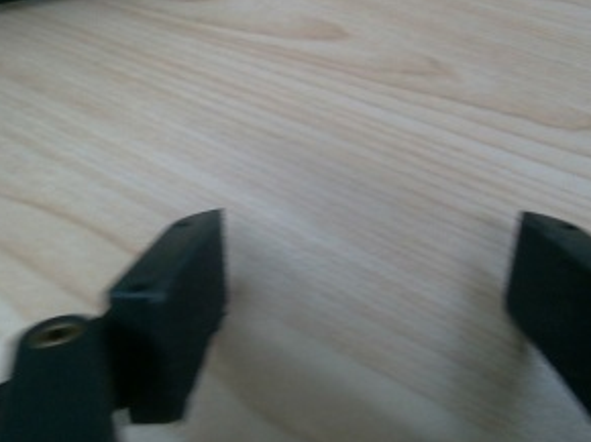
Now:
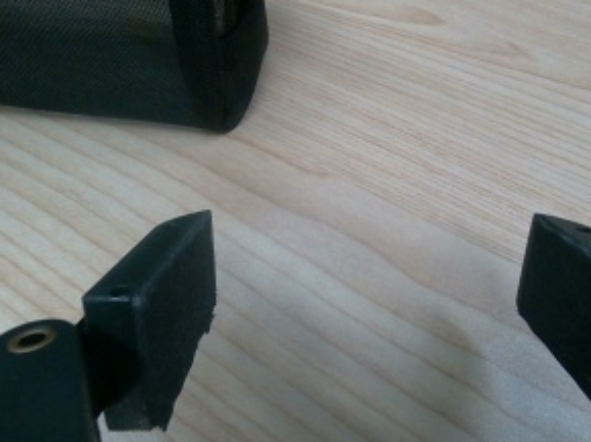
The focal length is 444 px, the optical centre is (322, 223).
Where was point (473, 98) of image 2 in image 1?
[372, 139]
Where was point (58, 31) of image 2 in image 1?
out of view
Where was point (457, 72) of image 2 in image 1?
[356, 103]
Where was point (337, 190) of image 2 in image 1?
hidden
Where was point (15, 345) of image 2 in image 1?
on the gripper
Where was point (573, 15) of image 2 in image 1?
[515, 14]
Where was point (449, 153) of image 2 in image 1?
[329, 221]
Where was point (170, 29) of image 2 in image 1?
moved
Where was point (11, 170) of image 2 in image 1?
out of view
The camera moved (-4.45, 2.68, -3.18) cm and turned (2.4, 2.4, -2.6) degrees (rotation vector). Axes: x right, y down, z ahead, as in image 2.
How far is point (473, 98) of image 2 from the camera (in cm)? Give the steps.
Match in image 1: (372, 139)
Lens distortion: small
With the camera's turn undone = (372, 139) rotated by (-2.4, -2.4, 2.6) degrees = (356, 160)
Disparity in x = 356 - 473 = -117 px
Pixels from centre = 356 - 322 = 34 px
Depth = (focal length * move right - pixels from centre * move ahead) / disparity = (444 * (-4.45) - 34 * (-3.18)) / (-117) = (-1975.8 - (-108.12)) / (-117) = -1867.68 / (-117) = 16.0 cm
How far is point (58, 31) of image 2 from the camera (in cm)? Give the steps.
Match in image 1: out of view, so can't triangulate
Depth: about 11.7 cm
